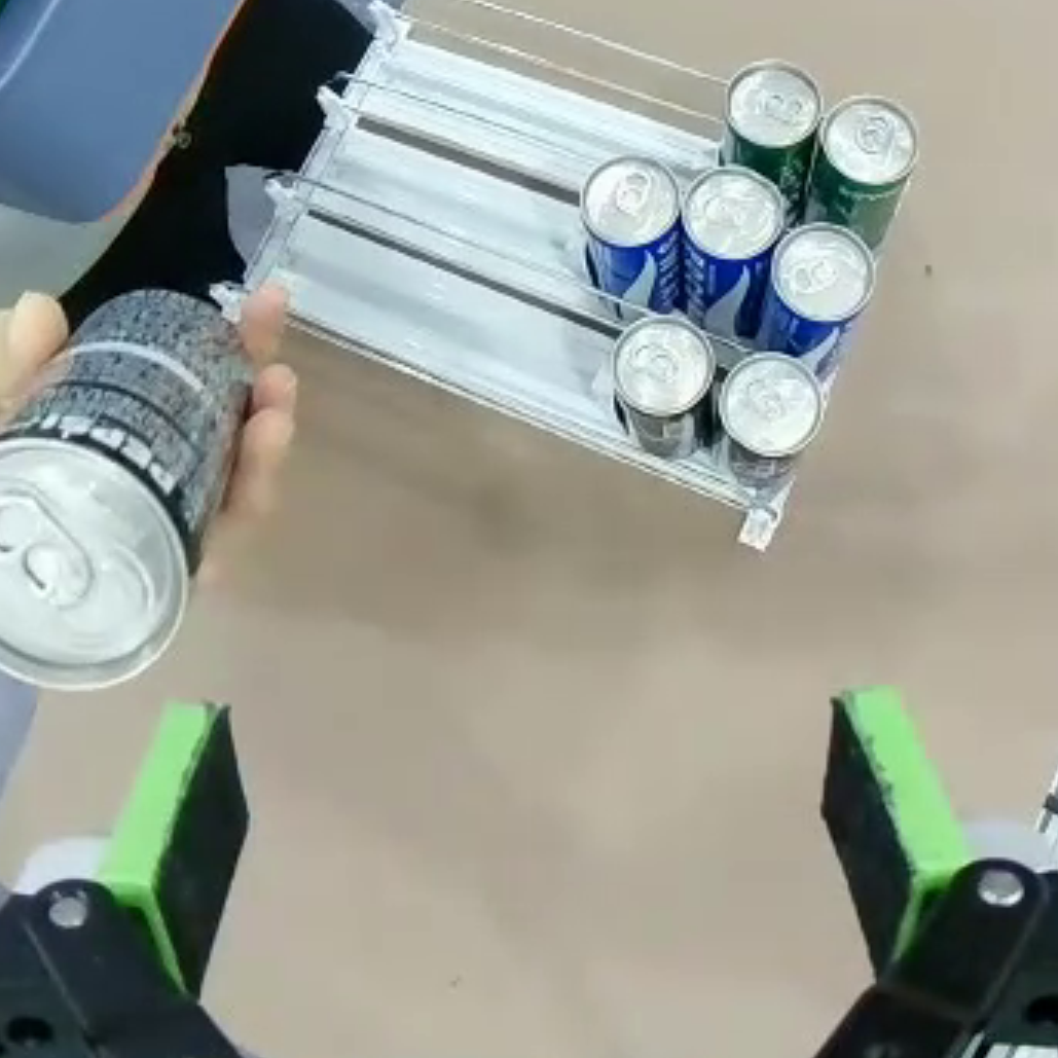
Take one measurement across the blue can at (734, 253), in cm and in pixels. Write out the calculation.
Real size ≈ 4.4 cm
Edge pixels: (686, 241), (770, 262)
Size in the image = √((770 - 686)² + (262 - 241)²) = 87 px
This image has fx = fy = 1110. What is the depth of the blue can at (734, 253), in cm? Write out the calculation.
Depth = focal length × real size / size in the image = 1110 × 4.4 / 87 = 56.1 cm
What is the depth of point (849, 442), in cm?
64.8
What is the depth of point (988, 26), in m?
0.709
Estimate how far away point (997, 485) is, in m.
0.629
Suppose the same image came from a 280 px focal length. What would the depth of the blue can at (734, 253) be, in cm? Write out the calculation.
Depth = focal length × real size / size in the image = 280 × 4.4 / 87 = 14.2 cm
